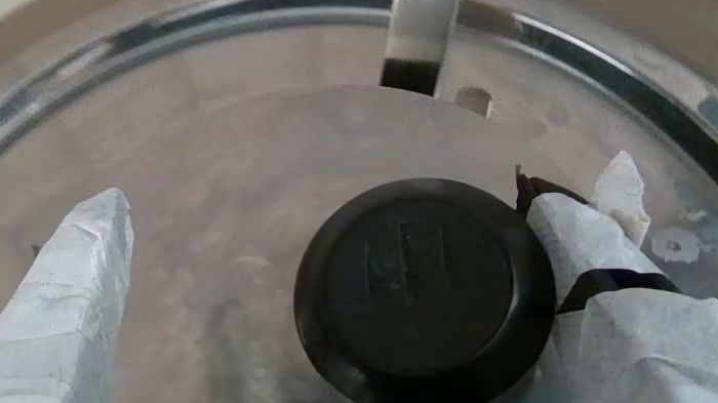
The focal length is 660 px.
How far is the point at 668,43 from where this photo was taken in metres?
0.175

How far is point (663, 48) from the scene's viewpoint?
0.169m

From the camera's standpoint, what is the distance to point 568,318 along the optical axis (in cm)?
10.4

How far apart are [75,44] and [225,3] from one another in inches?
1.75

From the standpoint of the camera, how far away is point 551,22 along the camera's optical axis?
175 millimetres

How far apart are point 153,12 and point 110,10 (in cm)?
1.4

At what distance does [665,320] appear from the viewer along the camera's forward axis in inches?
3.60

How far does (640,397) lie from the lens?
8.6 cm

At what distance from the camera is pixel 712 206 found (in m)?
0.154

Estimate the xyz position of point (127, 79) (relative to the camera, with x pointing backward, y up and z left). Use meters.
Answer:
(-0.182, 0.035, 0.066)

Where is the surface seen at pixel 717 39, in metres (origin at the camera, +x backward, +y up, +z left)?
(-0.176, 0.039, -0.087)

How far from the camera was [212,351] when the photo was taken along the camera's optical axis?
12.4 cm

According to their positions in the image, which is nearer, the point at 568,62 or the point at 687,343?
the point at 687,343

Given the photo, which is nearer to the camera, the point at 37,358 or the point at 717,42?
the point at 37,358

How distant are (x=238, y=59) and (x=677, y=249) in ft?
0.385

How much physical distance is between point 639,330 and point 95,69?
15.4 centimetres
